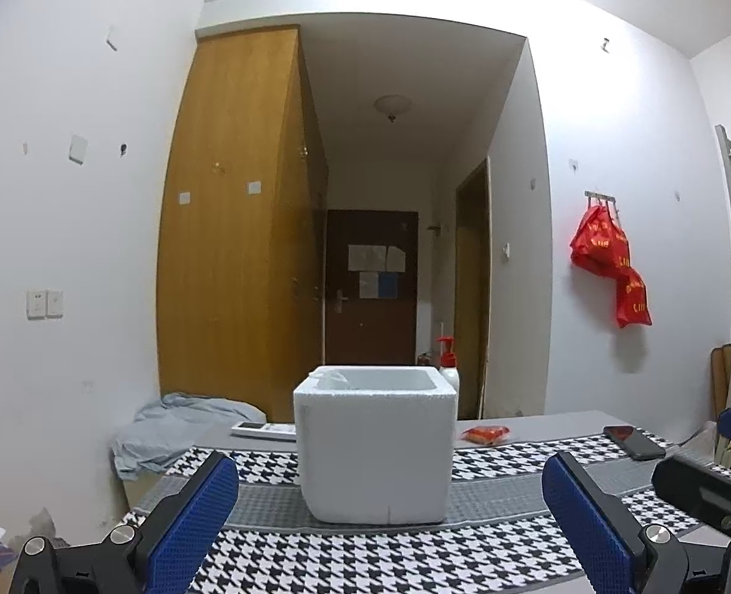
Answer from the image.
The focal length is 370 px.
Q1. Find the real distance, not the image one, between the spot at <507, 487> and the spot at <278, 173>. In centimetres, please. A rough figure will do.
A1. 162cm

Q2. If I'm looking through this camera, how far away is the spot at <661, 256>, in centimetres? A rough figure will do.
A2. 155cm

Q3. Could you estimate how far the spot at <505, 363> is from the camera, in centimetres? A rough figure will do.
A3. 203cm

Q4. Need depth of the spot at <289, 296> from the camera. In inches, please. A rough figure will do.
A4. 84in

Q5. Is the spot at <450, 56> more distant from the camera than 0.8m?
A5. yes

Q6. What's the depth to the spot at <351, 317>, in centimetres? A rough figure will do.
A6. 418cm

